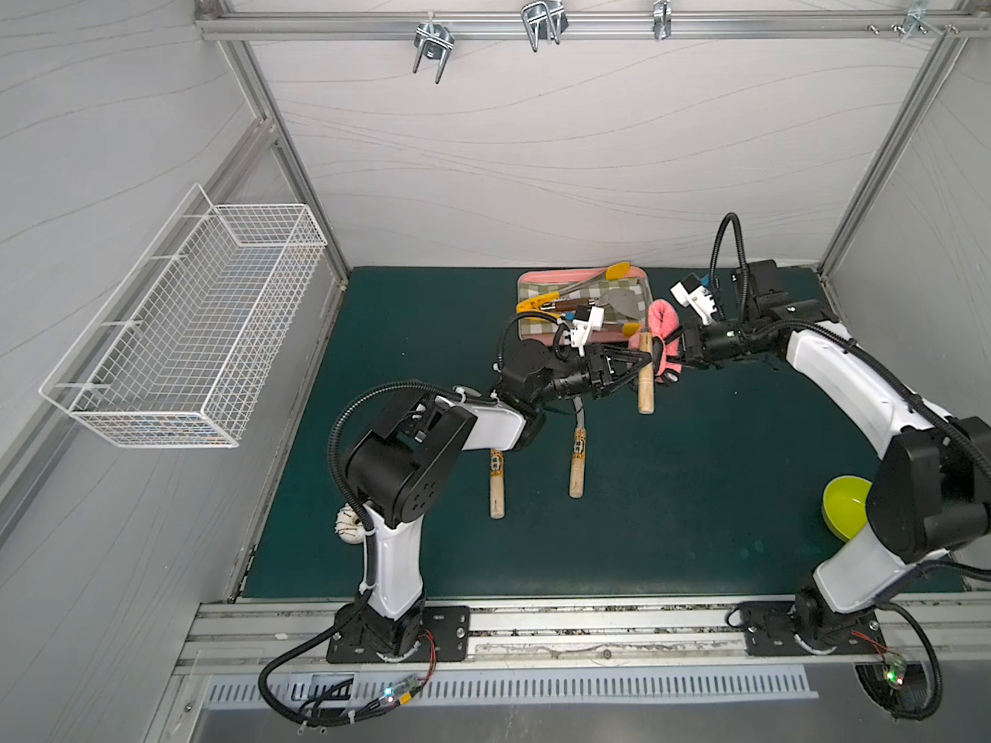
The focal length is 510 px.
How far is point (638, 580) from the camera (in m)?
0.80
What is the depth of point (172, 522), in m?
0.70
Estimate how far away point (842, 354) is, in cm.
57.2
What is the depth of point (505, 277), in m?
1.21
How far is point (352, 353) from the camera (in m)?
1.09
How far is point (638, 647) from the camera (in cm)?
73.8
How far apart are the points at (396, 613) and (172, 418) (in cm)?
34.2
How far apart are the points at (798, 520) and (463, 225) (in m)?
0.89
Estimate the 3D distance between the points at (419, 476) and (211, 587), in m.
0.57
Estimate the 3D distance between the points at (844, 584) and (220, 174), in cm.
106.9
